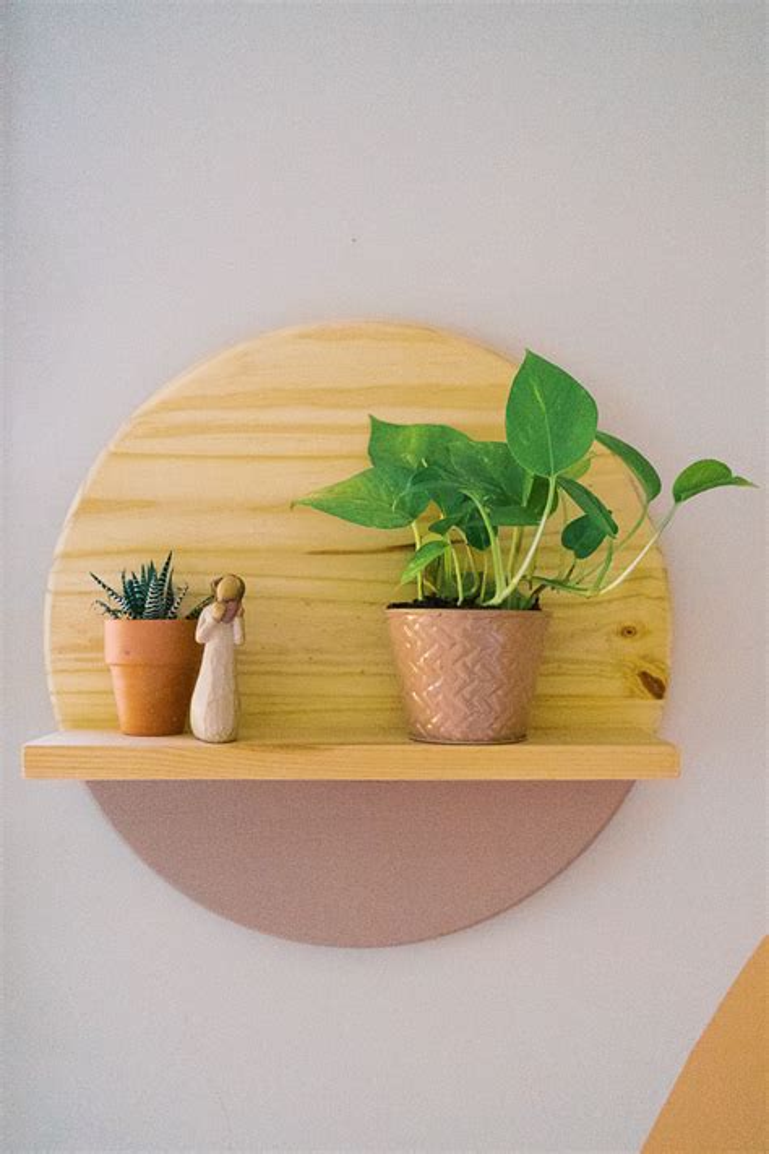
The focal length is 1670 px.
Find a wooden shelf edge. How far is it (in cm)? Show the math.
Pixel: (349, 760)
Opposite edges: (23, 760), (675, 760)
Size in the image = 675 − 23 = 652 px
True size ≈ 48.1 cm
Distance from the camera = focal length × true size ÷ size in the image = 1670 × 48.1 ÷ 652 = 123.2 cm
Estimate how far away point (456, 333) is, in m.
1.40
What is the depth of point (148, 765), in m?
1.22
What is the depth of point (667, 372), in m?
1.42
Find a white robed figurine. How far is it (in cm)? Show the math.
Pixel: (219, 663)
Opposite edges: (211, 740), (227, 573)
Size in the image = √((227 − 211)² + (740 − 573)²) = 168 px
True size ≈ 12.6 cm
Distance from the camera = focal length × true size ÷ size in the image = 1670 × 12.6 ÷ 168 = 125.2 cm
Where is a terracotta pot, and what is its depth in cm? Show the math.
Pixel: (468, 671)
Opposite edges: (396, 664), (536, 677)
Size in the image = √((536 − 396)² + (677 − 664)²) = 141 px
True size ≈ 10.5 cm
Distance from the camera = focal length × true size ÷ size in the image = 1670 × 10.5 ÷ 141 = 124.4 cm
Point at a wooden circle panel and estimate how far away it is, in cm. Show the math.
Pixel: (310, 557)
Opposite edges: (86, 484), (665, 611)
Size in the image = √((665 − 86)² + (611 − 484)²) = 593 px
True size ≈ 48.5 cm
Distance from the camera = focal length × true size ÷ size in the image = 1670 × 48.5 ÷ 593 = 136.6 cm
